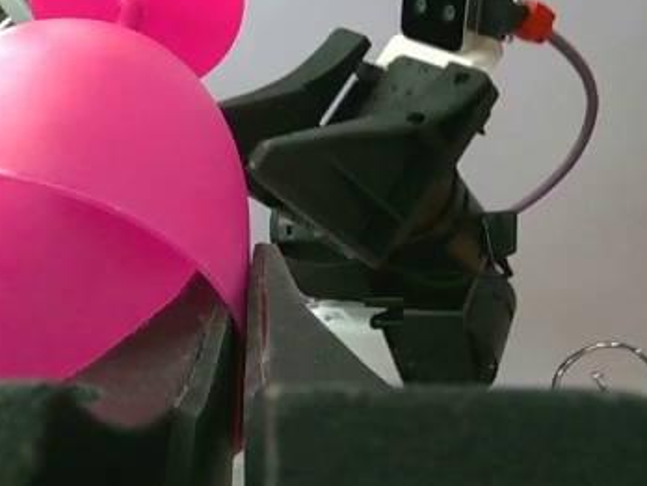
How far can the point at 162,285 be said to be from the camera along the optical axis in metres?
0.14

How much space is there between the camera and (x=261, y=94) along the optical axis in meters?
0.33

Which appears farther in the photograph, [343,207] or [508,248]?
[508,248]

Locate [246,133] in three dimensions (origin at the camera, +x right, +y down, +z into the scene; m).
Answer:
(-0.034, -0.049, 0.319)

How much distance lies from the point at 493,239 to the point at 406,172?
13.4 cm

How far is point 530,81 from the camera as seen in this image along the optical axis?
69.1 cm

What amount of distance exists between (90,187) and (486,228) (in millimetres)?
346

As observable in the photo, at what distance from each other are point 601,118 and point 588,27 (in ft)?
0.29

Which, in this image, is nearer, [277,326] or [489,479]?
[489,479]

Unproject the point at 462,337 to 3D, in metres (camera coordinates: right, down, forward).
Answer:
(0.077, 0.052, 0.418)

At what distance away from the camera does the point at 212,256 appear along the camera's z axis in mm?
109

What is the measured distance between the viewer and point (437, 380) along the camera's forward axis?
0.44m

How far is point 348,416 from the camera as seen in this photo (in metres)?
0.03

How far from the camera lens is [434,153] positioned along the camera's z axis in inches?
12.41

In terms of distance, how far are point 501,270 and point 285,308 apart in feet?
1.20

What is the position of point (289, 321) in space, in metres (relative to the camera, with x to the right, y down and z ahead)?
(-0.005, 0.011, 0.101)

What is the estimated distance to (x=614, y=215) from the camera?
2.399 feet

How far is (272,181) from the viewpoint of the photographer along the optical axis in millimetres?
272

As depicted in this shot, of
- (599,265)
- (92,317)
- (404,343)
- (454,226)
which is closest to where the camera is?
(92,317)

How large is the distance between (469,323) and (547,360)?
0.47 meters

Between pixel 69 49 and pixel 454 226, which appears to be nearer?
pixel 69 49

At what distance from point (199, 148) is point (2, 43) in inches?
1.60

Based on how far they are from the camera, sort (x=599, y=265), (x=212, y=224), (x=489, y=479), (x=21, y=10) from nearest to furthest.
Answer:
(x=489, y=479)
(x=212, y=224)
(x=599, y=265)
(x=21, y=10)
